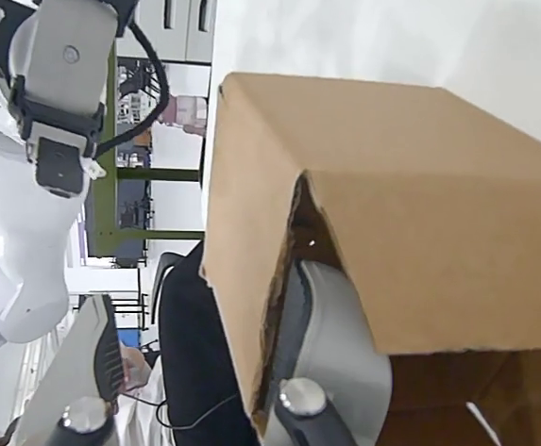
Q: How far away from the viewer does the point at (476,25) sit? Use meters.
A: Approximately 0.16 m.
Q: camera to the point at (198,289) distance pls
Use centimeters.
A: 65 cm, roughly.
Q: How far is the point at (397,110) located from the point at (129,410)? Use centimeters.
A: About 87 cm, straight-line.
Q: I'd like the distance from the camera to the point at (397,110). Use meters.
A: Depth: 0.14 m.
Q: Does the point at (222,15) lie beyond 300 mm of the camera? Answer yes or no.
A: Yes.
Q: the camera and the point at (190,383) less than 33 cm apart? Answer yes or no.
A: No.
